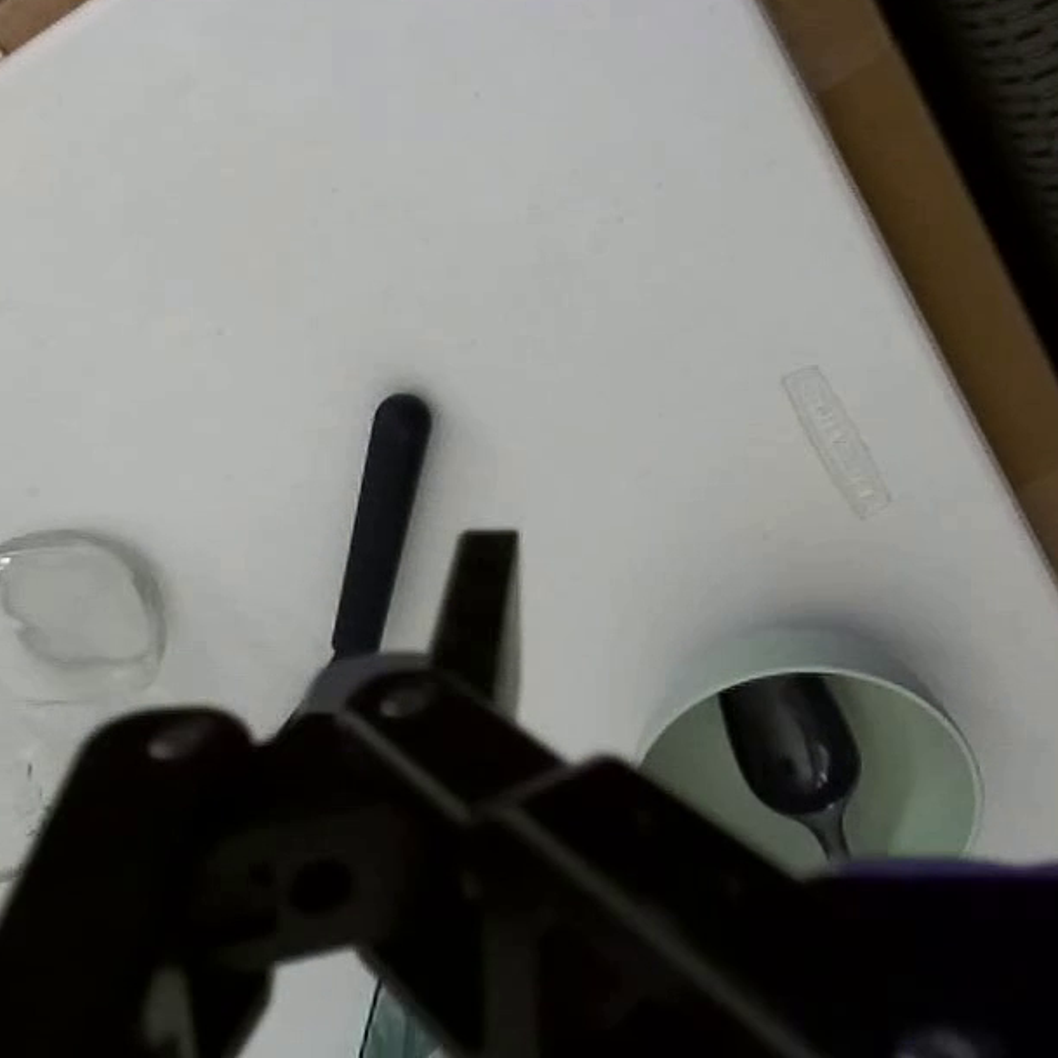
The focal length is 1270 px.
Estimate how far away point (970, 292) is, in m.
0.563
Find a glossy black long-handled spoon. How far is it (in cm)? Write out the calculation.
Location: (787, 730)
Opposite edges: (749, 788), (858, 747)
Span in the image = sqrt((858 - 749)**2 + (788 - 747)**2) = 116 px
Physical span ~ 5.2 cm
Distance from the camera = focal length * physical span / span in the image = 1270 * 5.2 / 116 = 56.9 cm
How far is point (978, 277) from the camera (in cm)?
56.1
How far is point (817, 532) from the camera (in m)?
0.563
